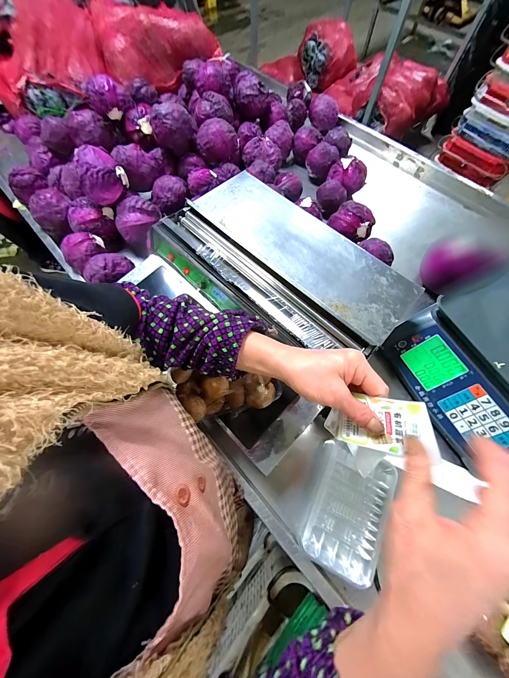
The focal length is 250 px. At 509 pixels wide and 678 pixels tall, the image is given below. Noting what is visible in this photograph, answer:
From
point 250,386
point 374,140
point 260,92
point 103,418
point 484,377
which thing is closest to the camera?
point 103,418

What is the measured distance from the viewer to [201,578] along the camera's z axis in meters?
0.212

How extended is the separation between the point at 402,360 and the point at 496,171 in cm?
168.6

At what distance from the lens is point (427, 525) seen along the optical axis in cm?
17.6

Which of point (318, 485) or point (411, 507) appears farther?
point (318, 485)

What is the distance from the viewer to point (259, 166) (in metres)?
0.696

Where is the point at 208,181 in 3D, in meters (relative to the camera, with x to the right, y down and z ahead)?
(-0.123, -0.432, 0.661)

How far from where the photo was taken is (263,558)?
81.1 centimetres

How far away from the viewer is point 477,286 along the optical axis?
49.1 centimetres

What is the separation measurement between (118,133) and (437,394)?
1.153m

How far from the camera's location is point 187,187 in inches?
26.23

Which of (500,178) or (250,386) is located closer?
(250,386)

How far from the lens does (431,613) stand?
0.518ft

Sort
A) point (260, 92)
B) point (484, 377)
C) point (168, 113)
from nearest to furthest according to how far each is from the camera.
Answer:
point (484, 377)
point (168, 113)
point (260, 92)

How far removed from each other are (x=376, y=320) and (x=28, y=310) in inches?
17.74

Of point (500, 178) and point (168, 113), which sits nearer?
point (168, 113)

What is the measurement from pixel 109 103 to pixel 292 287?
0.729 meters

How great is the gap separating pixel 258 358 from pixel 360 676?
0.237 m

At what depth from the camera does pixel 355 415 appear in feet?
0.797

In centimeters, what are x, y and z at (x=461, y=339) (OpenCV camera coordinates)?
(41.6, -0.1, 47.6)

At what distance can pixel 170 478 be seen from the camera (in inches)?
8.64

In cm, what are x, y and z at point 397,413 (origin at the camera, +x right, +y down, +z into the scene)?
(13.9, 7.1, 23.5)

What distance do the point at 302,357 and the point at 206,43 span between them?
44.54 inches
